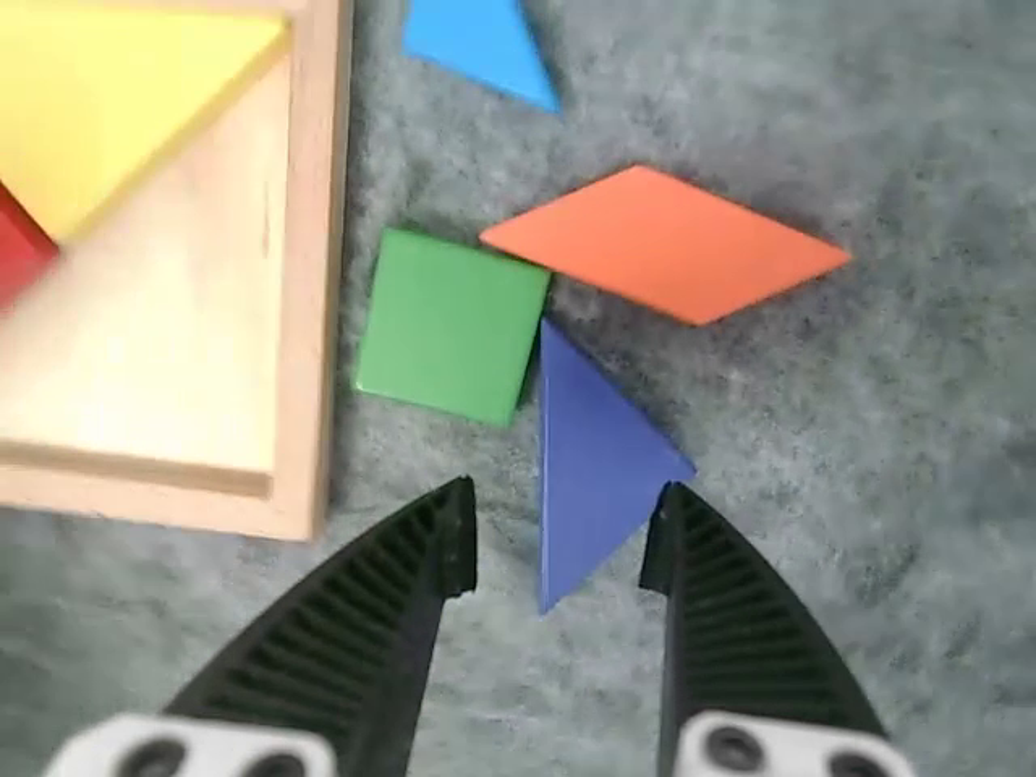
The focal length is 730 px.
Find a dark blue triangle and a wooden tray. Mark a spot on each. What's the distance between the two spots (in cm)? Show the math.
Dark blue triangle: pixel (591, 439), depth ~ 15.8 cm
Wooden tray: pixel (319, 243), depth ~ 15.3 cm
Offset in the image plane ~ 7.1 cm
Depth offset = 15.8 - 15.3 = 0.5 cm
Distance = sqrt(offset in the image plane**2 + depth offset**2) = sqrt(7.1**2 + 0.5**2) = 7.1 cm
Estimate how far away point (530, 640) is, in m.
0.18
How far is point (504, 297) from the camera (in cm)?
15.3
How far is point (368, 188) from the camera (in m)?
0.16
